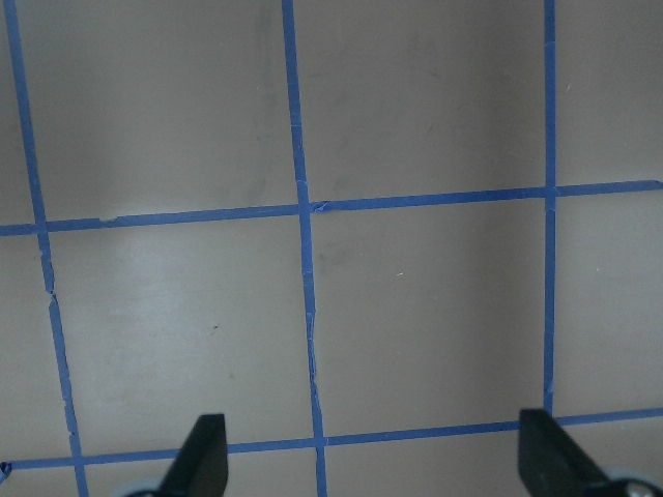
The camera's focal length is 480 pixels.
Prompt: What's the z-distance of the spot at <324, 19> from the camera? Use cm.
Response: Estimated at 42.6 cm.

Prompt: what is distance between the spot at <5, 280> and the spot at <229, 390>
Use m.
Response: 0.235 m or so.

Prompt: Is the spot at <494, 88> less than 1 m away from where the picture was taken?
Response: yes

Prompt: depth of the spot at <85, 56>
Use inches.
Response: That's 16.6 in.

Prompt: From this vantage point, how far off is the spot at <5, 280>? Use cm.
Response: Approximately 45.0 cm.

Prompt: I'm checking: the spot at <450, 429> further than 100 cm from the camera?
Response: no

